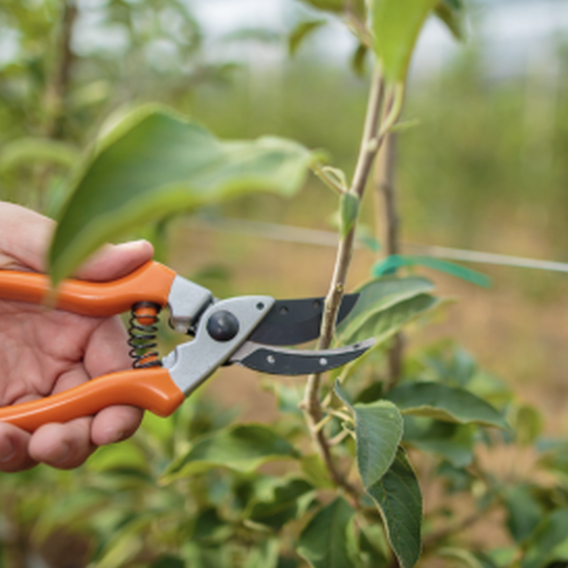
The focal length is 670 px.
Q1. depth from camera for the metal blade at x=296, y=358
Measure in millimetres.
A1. Around 267 millimetres.

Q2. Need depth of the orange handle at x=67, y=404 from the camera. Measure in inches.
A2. Around 11.4 inches.

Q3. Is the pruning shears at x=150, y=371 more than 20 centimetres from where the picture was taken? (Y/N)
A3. Y.

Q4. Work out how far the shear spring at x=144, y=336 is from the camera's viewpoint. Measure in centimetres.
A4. Around 32.6 centimetres.

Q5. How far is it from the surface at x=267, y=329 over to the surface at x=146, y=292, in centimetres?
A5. Around 5.7 centimetres.

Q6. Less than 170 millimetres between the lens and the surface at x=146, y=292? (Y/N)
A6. N.

